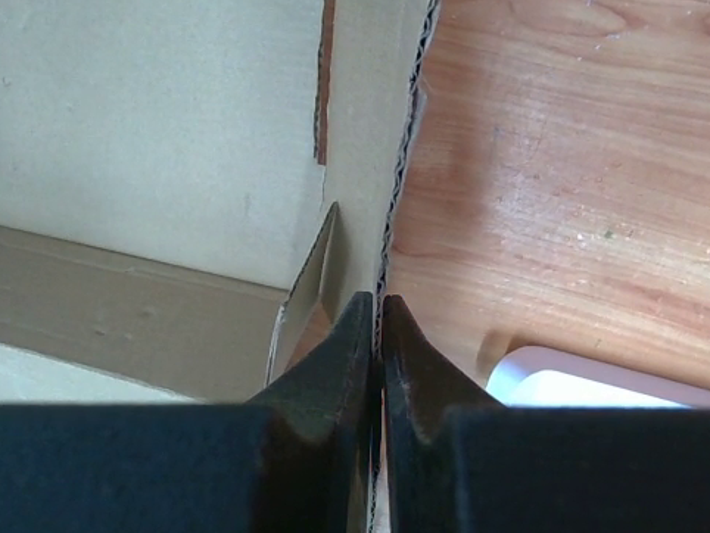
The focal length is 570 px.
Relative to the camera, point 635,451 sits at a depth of 32 mm.
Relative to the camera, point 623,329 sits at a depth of 258 mm.
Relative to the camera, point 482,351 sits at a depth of 275 mm.
